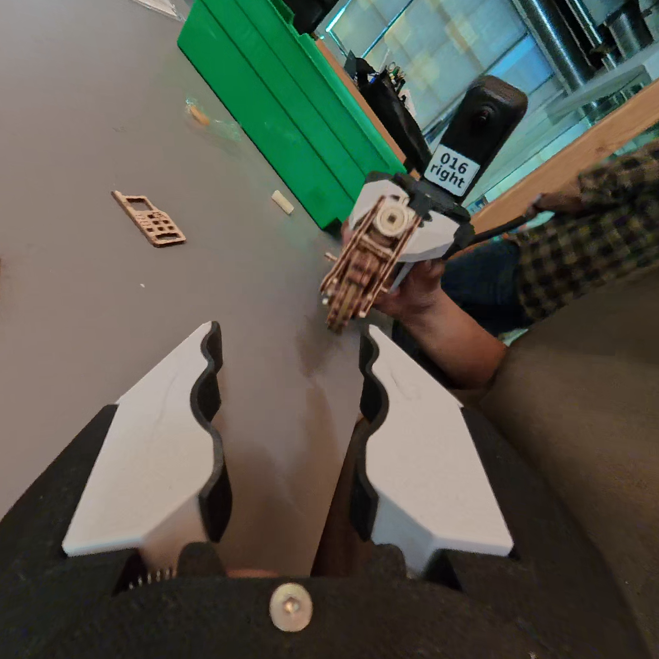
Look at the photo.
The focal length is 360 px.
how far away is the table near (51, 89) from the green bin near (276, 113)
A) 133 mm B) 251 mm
B) 251 mm
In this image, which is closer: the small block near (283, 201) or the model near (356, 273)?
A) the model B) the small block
A) the model
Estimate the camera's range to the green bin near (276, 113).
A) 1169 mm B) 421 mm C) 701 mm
B) 421 mm
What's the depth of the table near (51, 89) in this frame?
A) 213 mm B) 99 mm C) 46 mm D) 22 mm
A) 213 mm
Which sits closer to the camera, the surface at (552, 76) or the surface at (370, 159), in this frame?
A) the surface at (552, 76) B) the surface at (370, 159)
B) the surface at (370, 159)
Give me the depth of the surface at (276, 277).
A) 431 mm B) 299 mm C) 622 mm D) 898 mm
B) 299 mm
